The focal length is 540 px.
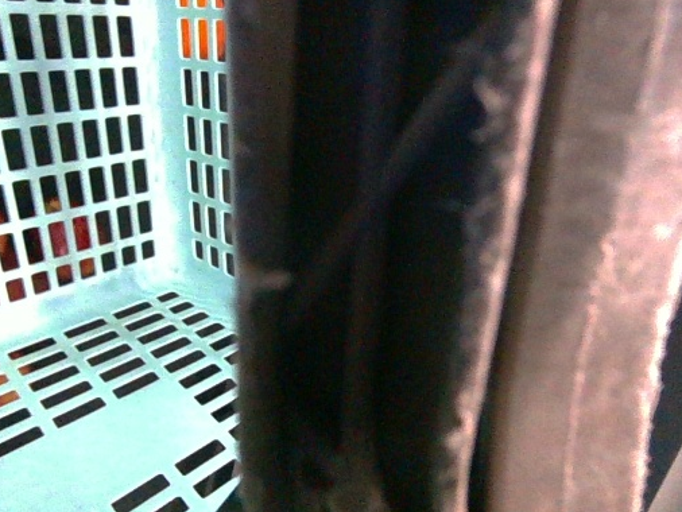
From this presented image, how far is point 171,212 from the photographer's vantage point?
0.342 meters

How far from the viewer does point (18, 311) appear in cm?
29.8

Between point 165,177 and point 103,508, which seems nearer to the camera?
point 103,508

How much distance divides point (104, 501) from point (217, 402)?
6.7 centimetres

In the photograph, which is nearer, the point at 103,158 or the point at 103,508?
the point at 103,508

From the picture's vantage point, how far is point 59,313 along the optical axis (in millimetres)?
314

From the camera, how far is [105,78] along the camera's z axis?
29.3cm

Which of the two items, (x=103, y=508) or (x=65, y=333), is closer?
(x=103, y=508)

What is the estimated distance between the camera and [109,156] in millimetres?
305

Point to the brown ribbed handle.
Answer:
(445, 258)

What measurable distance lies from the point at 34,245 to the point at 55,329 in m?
0.052

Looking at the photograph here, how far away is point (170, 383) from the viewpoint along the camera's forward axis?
0.914 feet

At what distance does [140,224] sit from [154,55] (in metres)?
0.101

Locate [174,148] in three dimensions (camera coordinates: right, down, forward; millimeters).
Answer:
(-101, -65, 324)

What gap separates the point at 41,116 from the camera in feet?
0.897

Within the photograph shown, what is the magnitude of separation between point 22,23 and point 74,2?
3.0cm

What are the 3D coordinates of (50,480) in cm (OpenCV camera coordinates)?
(-12.2, 9.5, 22.4)

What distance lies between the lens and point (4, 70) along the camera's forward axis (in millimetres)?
255
